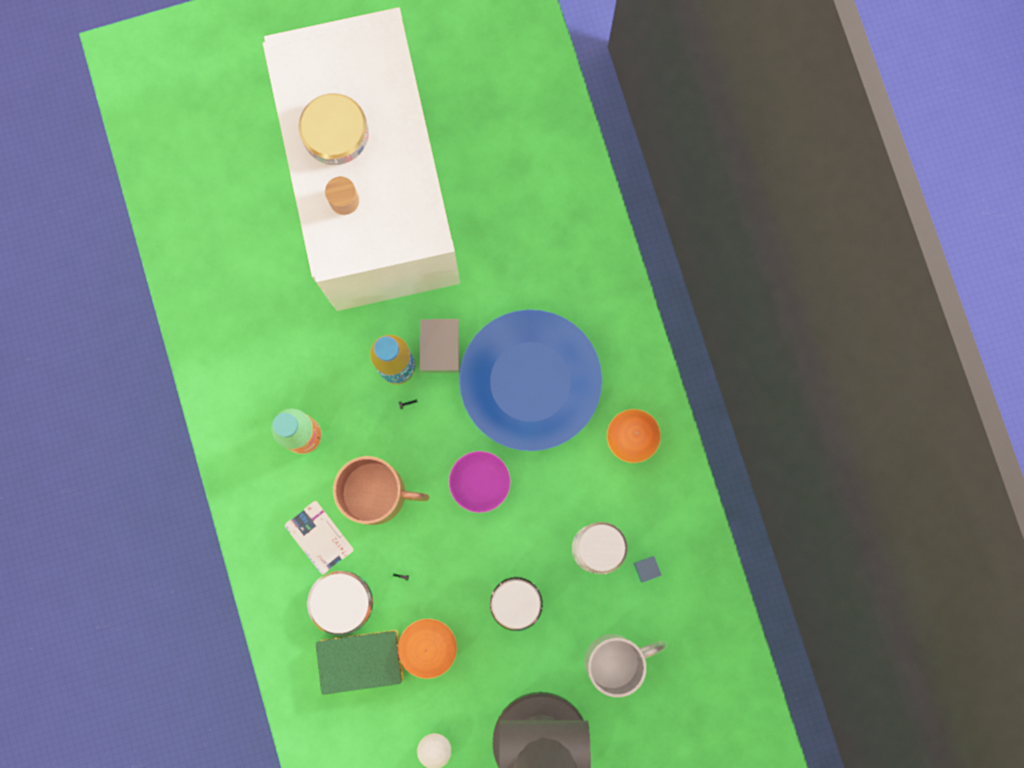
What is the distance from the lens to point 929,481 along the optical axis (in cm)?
151.1

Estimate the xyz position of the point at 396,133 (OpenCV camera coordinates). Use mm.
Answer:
(-146, -317, 1698)

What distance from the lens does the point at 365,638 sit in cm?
177.7

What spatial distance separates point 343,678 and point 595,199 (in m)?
0.74

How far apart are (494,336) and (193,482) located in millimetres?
937

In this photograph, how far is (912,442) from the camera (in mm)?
1529

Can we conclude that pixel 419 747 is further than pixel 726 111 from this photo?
No

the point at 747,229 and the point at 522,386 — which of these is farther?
the point at 747,229

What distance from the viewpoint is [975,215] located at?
261.1 cm

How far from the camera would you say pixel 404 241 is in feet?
5.51

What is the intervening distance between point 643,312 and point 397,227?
0.39 m

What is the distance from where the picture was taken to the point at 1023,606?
52.80 inches

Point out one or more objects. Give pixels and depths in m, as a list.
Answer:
- bottle (392,359): 1.708 m
- cube (647,569): 1.797 m

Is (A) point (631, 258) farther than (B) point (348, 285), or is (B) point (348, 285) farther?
(A) point (631, 258)

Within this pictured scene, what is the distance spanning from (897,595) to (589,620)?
41.0cm

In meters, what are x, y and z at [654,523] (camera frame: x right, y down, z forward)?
(0.195, 0.190, 1.832)

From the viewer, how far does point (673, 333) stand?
2.58m

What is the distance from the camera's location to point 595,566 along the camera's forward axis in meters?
1.70
